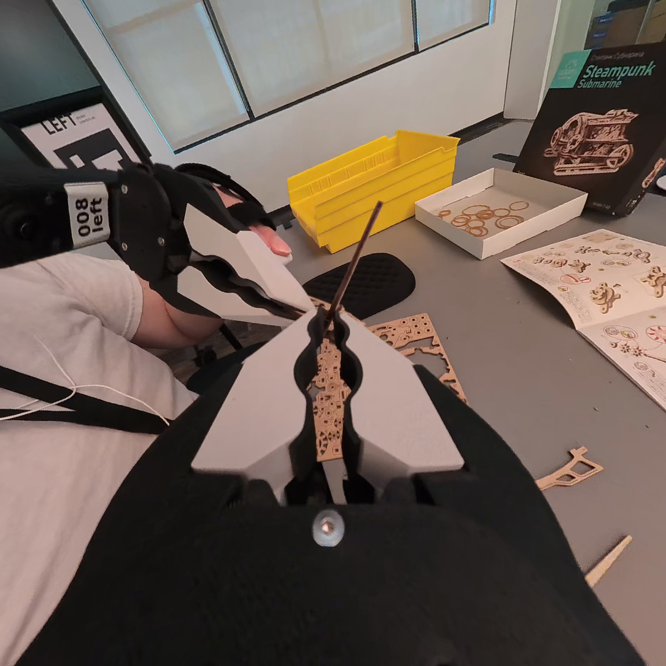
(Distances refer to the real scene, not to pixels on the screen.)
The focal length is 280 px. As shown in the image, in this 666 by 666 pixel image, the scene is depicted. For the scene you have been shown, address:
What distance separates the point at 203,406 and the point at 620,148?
56.2 cm

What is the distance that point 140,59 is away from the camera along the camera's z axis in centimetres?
197.3

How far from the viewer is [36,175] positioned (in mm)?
147

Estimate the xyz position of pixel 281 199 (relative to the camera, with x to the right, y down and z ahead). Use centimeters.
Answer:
(-50.0, -130.4, 273.1)

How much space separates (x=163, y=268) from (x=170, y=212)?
3.8 centimetres

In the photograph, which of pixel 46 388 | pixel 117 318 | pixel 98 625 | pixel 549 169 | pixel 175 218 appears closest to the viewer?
pixel 98 625

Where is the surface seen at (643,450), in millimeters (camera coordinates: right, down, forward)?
(239, 91, 215)

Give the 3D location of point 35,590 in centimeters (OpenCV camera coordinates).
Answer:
(-17.8, 15.4, 16.7)

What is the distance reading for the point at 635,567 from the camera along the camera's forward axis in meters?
0.177

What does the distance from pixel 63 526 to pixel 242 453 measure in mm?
227

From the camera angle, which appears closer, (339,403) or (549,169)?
(339,403)

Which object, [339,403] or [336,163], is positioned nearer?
[339,403]

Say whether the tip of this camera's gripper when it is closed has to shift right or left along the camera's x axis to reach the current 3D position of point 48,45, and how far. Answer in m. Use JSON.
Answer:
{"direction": "left", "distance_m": 0.879}

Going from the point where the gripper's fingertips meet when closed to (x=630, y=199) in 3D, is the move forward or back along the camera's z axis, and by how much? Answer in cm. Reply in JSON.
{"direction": "forward", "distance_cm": 21.0}

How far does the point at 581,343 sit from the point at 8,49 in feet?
5.271

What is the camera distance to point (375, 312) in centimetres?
39.8

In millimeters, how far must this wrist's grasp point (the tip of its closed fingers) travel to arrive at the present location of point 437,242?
392

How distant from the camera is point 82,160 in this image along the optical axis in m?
0.580

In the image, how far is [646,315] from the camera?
284 millimetres

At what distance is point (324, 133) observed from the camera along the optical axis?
2524 millimetres

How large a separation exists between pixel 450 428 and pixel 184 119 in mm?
3019

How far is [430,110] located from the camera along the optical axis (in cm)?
270.1

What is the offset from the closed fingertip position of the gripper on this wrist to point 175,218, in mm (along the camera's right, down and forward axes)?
(-101, -62, 29)

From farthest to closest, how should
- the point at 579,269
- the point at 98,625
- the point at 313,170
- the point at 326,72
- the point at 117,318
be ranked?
the point at 326,72
the point at 313,170
the point at 117,318
the point at 579,269
the point at 98,625

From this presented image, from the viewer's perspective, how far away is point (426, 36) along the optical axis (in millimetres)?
2416

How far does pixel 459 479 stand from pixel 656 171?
0.515 meters

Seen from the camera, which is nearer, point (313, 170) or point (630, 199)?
point (630, 199)
